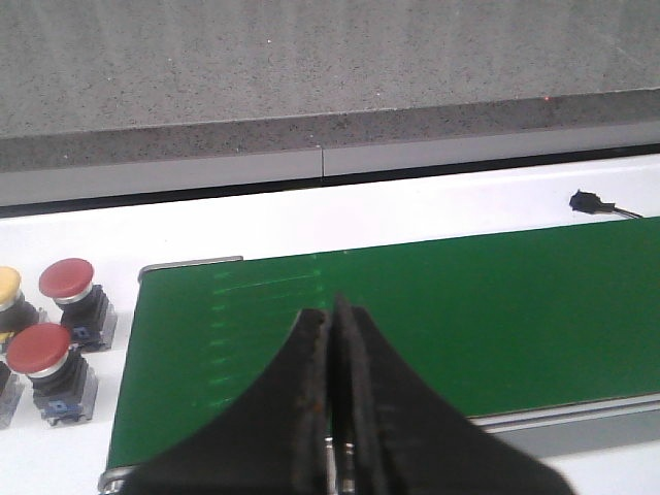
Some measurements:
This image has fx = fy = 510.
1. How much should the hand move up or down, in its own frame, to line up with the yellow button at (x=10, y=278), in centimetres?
down: 9.8
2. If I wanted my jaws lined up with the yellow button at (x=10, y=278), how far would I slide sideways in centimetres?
left: 23.3
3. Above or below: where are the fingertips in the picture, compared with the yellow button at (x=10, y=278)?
below
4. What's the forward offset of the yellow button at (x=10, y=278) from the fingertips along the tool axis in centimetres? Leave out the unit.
24.9
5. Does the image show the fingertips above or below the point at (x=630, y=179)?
below
